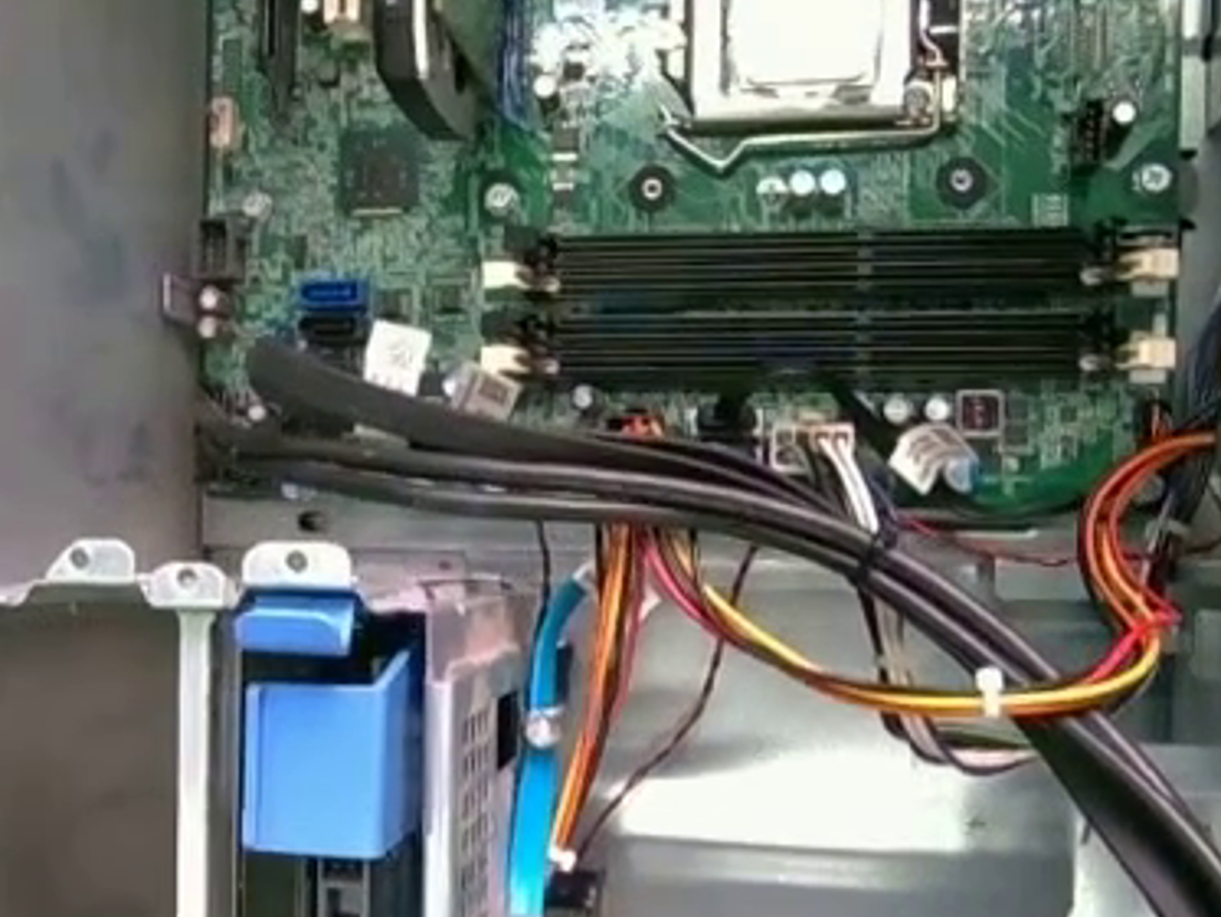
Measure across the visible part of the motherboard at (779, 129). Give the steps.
Real size ≈ 24.1 cm
Edge pixels: (210, 121), (1179, 135)
Size in pixels = √((1179 - 210)² + (135 - 121)²) = 969 px
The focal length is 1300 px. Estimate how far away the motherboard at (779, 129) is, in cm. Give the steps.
Distance from the camera = focal length × real size / size in pixels = 1300 × 24.1 / 969 = 32.3 cm
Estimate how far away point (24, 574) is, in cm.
27.1
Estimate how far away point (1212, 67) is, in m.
0.307
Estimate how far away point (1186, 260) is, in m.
0.311
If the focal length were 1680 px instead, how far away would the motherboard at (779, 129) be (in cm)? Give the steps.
Distance from the camera = focal length × real size / size in pixels = 1680 × 24.1 / 969 = 41.8 cm
